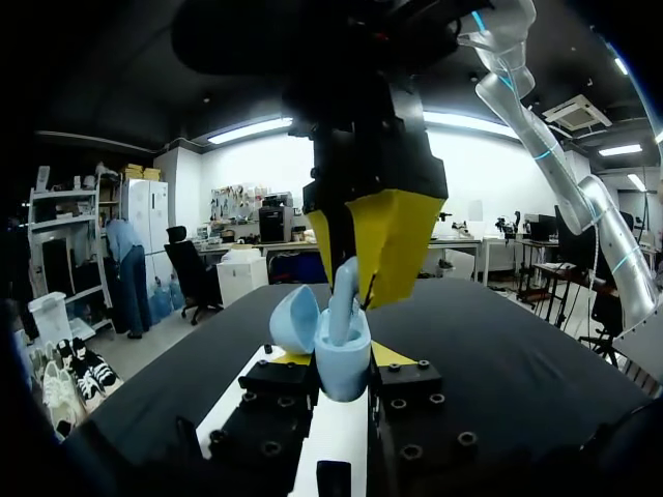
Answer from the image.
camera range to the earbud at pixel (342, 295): 0.10 m.
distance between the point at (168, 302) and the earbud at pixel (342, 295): 3.08 m.
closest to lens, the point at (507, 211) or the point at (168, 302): The point at (168, 302).
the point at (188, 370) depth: 0.22 m.
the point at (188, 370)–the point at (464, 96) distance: 3.59 m.
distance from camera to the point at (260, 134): 2.93 m.
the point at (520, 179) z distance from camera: 2.67 m.
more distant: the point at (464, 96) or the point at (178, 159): The point at (178, 159).
